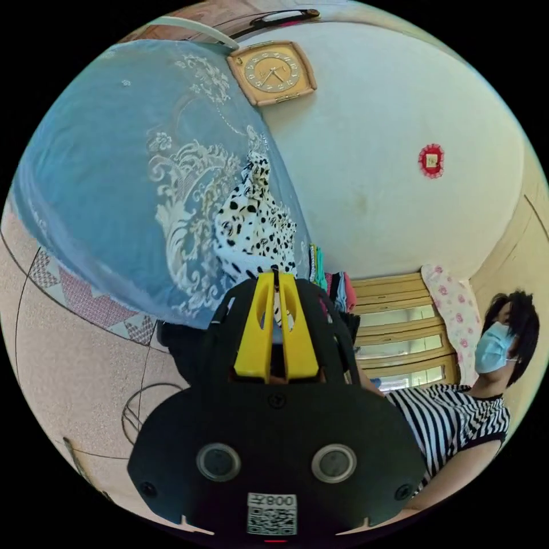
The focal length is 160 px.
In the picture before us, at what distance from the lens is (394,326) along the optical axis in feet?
5.92

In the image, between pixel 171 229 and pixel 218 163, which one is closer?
pixel 171 229

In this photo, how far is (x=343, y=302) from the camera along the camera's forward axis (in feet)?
5.68

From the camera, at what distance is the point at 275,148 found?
2.922 ft

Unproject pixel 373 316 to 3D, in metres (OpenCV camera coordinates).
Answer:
(1.360, 0.531, 2.003)

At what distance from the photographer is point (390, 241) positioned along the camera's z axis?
5.270ft

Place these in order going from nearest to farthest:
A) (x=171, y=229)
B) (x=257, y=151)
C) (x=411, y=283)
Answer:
(x=171, y=229) < (x=257, y=151) < (x=411, y=283)

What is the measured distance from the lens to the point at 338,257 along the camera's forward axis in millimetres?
1975

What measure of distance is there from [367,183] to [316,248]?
2.556 ft

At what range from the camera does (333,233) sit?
5.400ft

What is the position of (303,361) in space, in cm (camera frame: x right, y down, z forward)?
(1.2, 3.7, 6.5)

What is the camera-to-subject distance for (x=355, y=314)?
6.853 ft

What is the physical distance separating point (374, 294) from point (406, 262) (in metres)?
0.70

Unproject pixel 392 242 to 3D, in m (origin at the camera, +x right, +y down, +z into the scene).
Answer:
(1.385, -0.444, 1.604)

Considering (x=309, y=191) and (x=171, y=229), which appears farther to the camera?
(x=309, y=191)

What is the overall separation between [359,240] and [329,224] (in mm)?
454

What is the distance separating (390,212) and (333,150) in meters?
0.85

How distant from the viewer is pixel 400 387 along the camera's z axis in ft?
4.60

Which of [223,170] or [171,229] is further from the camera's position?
[223,170]

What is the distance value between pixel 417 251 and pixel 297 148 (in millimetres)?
1987

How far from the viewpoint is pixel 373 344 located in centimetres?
182.7

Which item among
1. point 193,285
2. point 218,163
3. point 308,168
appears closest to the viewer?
point 193,285

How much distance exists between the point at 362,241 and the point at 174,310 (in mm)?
1914
